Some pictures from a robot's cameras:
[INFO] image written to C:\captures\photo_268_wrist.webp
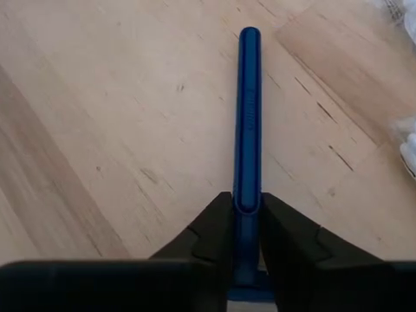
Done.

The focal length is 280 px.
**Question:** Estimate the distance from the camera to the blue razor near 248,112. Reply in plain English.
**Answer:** Looks like 0.107m.

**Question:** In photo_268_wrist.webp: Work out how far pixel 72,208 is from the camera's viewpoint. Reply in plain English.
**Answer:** The depth is 0.117m.

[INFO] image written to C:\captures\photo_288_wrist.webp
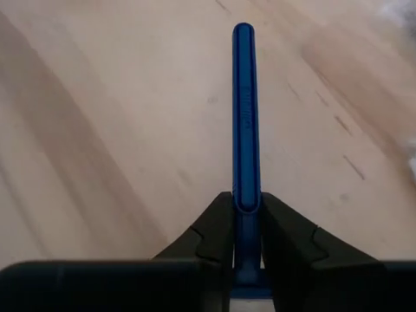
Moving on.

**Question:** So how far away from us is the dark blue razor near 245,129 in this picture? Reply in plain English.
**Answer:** Roughly 0.101m.

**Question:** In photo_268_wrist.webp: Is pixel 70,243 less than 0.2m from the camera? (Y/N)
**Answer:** Y

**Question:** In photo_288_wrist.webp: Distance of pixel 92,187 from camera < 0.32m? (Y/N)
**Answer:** Y

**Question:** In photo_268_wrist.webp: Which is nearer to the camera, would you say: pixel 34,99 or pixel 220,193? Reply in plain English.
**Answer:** Pretty sure it's pixel 220,193.

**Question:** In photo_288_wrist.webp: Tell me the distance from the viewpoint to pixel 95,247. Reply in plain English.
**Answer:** Pixel 95,247 sits about 0.133m away.

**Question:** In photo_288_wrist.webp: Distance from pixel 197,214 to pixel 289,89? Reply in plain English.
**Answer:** That's roughly 0.077m.

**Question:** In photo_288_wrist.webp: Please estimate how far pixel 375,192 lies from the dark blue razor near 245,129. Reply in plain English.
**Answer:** Estimated: 0.073m.

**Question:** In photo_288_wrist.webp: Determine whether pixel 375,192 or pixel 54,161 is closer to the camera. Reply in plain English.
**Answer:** Pixel 375,192 is closer to the camera.

